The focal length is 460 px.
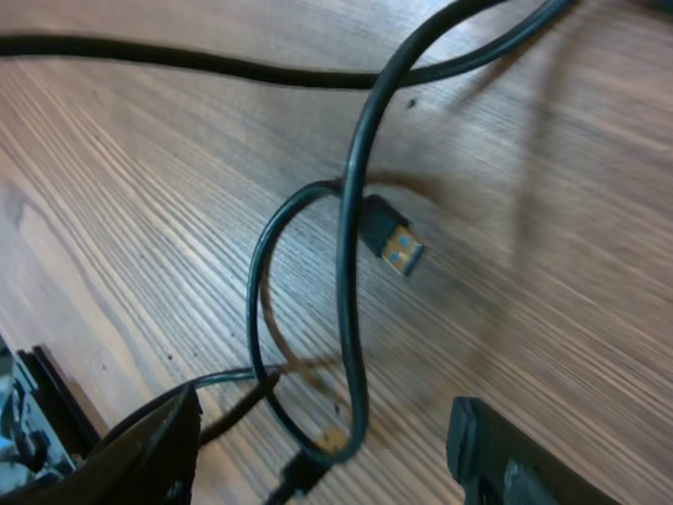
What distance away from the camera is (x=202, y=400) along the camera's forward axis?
0.270 m

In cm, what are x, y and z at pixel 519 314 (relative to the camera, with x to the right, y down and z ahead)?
(6.3, 2.1, 15.6)

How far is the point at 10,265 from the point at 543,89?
483mm

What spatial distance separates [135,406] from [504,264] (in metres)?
0.279

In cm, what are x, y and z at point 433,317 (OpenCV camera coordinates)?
(3.7, 2.5, 17.5)

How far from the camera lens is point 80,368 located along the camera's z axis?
14.41 inches

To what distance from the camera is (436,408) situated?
0.587 feet

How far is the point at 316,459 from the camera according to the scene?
0.211 m

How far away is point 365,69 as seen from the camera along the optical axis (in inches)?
7.06

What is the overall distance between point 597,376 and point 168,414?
130 millimetres

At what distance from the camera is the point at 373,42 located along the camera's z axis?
0.176 meters

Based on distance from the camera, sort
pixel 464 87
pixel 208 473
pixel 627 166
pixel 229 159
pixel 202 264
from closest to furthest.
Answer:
1. pixel 627 166
2. pixel 464 87
3. pixel 229 159
4. pixel 202 264
5. pixel 208 473

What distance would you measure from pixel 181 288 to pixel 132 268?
54 millimetres

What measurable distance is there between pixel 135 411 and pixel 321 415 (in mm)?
171

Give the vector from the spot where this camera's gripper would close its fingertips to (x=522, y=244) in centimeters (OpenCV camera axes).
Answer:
(6.4, -3.7, 5.8)

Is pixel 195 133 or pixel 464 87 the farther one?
pixel 195 133

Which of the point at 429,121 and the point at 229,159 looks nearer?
the point at 429,121

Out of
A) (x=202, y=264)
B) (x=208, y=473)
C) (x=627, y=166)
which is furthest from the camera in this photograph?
(x=208, y=473)

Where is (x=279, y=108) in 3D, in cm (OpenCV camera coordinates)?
(-2.6, -6.6, 20.8)

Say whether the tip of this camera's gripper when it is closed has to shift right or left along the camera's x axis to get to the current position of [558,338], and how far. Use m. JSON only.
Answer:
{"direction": "right", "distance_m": 0.074}

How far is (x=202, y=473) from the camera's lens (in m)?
0.281

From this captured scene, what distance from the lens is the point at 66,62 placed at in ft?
1.049

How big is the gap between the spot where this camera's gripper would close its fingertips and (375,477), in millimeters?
126

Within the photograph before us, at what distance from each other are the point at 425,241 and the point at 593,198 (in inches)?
2.27

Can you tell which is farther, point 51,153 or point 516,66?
point 51,153

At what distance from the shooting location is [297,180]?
0.678 ft

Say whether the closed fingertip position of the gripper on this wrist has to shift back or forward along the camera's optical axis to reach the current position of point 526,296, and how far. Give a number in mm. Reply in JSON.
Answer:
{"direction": "forward", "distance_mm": 59}
